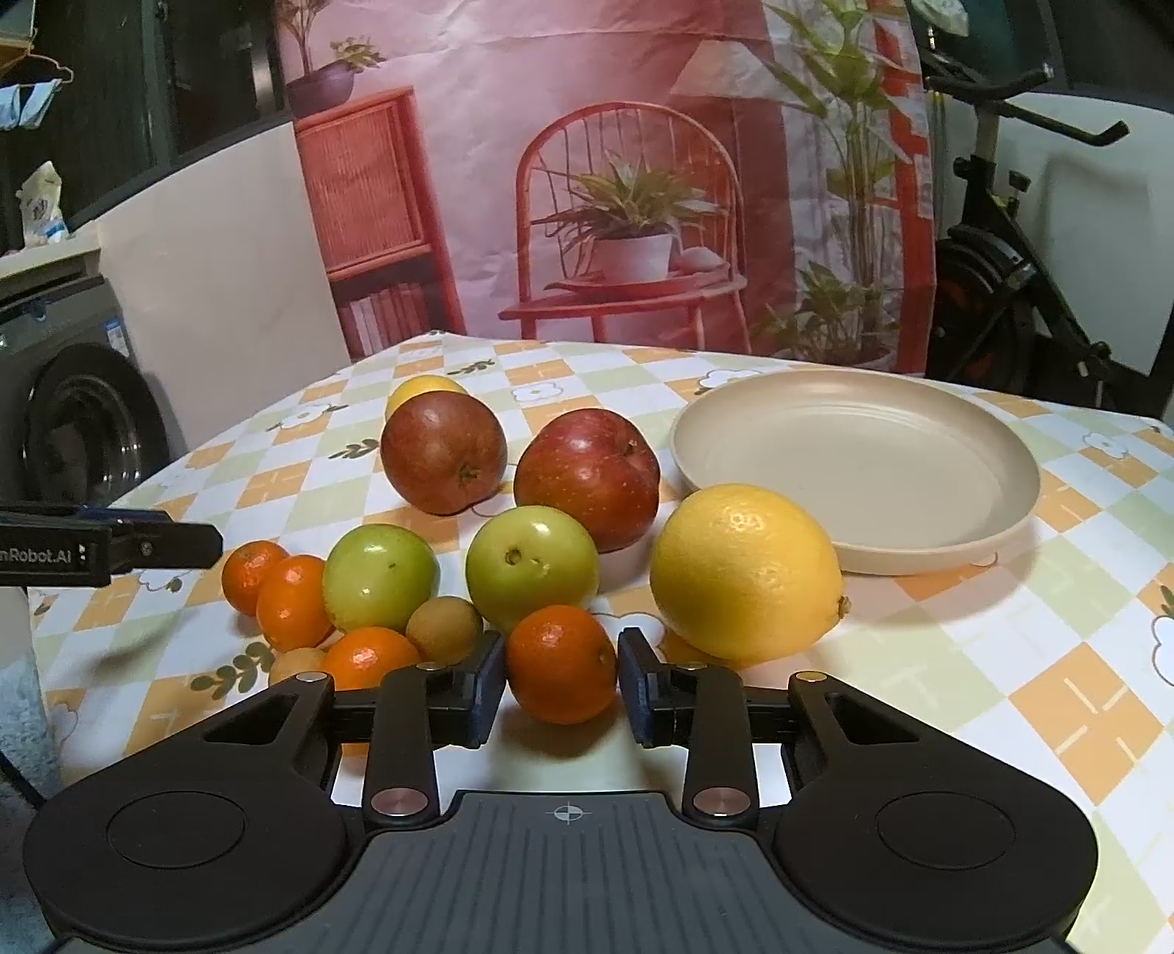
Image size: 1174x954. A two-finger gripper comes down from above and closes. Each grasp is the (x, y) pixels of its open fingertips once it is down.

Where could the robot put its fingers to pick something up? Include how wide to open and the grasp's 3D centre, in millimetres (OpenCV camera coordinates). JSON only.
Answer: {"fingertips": [[610, 621], [851, 568]], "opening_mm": 85, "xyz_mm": [57, 27, 169]}

